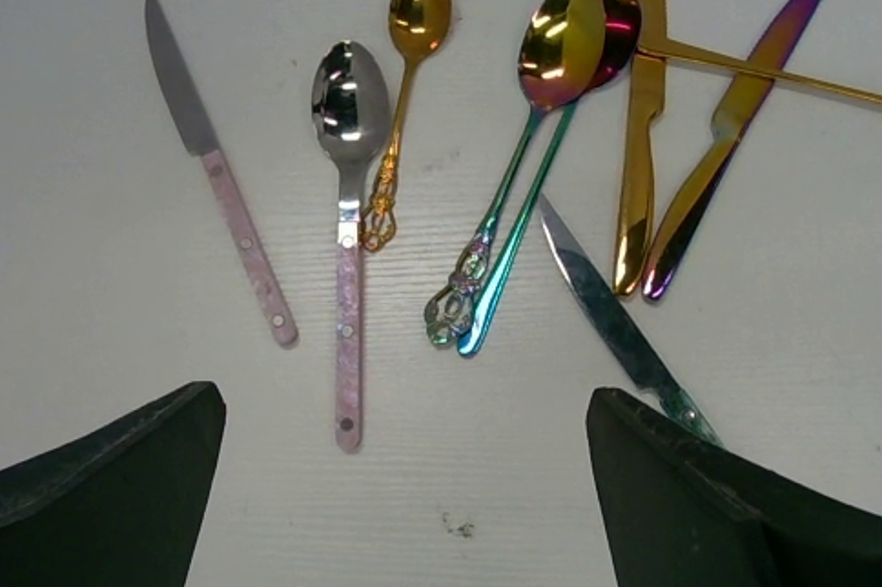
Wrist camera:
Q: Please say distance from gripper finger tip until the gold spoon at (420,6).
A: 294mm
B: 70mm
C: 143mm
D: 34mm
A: A
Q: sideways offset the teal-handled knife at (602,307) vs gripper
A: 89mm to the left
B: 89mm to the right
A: B
